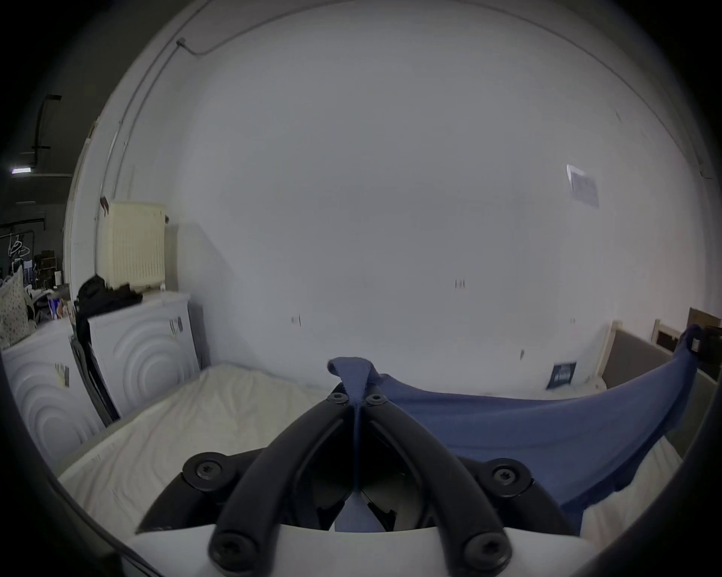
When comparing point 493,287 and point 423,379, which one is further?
point 423,379

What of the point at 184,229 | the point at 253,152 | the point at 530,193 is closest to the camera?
the point at 530,193

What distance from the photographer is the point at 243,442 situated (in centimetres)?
45.4

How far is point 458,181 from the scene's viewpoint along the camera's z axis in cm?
68.0

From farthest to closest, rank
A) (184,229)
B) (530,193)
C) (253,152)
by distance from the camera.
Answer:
(184,229) → (253,152) → (530,193)

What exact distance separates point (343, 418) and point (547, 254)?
97.1 centimetres

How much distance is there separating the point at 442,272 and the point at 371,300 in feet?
0.932

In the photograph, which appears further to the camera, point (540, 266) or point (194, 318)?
point (194, 318)

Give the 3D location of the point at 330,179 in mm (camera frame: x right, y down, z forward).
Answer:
(-122, -435, 767)

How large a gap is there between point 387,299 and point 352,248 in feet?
0.765

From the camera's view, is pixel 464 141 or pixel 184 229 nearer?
pixel 464 141

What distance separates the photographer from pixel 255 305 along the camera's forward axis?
3.001ft

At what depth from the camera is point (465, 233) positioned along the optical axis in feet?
2.316

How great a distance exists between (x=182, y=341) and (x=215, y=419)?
0.547 meters

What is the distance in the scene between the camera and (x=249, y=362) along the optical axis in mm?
976

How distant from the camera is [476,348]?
29.75 inches

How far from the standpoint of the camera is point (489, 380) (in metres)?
0.760

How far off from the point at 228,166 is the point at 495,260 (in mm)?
1309

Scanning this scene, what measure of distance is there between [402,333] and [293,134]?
38.42 inches

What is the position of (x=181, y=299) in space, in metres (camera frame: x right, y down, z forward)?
(-0.894, 0.051, 0.816)

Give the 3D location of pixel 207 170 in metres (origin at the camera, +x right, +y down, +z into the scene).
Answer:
(-0.864, -0.670, 0.877)

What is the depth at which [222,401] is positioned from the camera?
60.8cm

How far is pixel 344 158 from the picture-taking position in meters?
0.743
